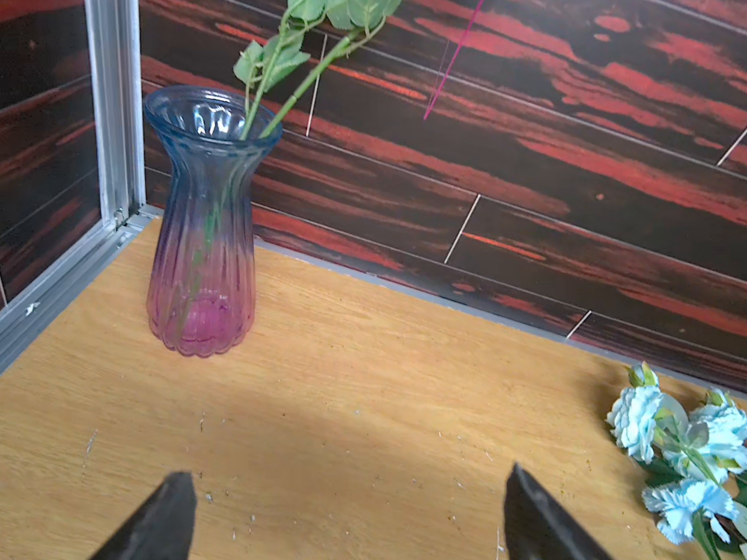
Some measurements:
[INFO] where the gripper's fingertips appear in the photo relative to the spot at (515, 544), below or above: Above.
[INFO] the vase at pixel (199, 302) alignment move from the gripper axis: 0.130m left, then 0.114m down.
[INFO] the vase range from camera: 0.376m.
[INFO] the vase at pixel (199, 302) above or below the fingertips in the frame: Above.
